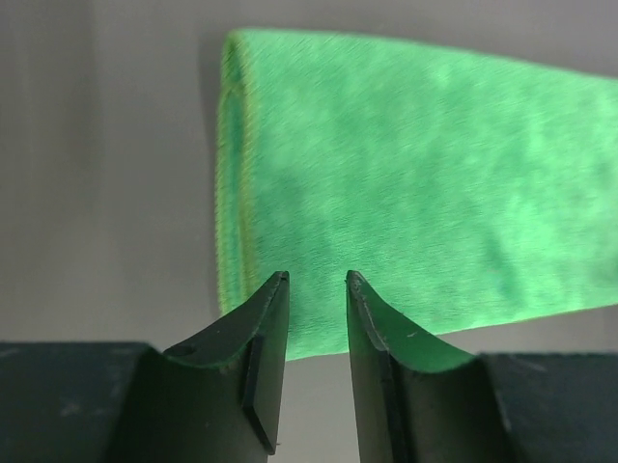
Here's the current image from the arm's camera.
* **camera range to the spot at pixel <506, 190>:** 20.8 cm
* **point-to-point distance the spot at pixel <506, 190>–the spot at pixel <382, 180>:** 7.8 cm
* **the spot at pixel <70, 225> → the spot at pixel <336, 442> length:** 17.9 cm
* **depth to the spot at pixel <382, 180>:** 18.2 cm
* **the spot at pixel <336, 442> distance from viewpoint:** 21.5 cm
